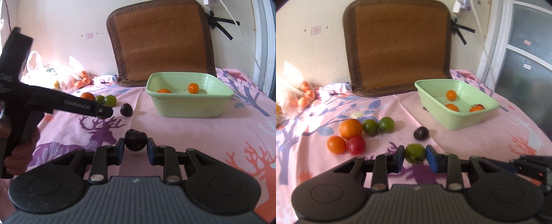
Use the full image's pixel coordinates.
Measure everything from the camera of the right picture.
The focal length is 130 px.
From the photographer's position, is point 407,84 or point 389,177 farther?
point 407,84

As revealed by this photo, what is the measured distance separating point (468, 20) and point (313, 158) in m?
0.701

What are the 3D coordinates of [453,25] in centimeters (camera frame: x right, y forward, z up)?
(14.5, 40.1, 37.6)

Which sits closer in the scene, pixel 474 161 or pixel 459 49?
pixel 474 161

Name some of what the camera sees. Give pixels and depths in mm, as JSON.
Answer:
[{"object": "pale green ribbed plastic tub", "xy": [455, 120], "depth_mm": 224}, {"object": "pink printed cloth", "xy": [474, 137], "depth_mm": 240}]

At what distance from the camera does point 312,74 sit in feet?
0.953

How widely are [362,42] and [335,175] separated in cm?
38.2

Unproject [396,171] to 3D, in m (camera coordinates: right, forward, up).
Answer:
(-0.018, 0.104, -0.045)

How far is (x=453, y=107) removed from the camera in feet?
0.815

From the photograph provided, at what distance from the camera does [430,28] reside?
0.369 m

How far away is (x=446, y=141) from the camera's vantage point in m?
0.224

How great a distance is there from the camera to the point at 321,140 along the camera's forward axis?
18.2cm

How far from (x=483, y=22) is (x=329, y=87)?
739 millimetres

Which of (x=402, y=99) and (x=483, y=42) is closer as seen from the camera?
(x=402, y=99)

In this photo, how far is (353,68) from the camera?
0.347 m

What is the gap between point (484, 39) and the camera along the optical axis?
52.2cm

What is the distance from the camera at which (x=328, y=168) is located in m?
0.145

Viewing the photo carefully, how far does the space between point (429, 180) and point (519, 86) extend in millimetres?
616
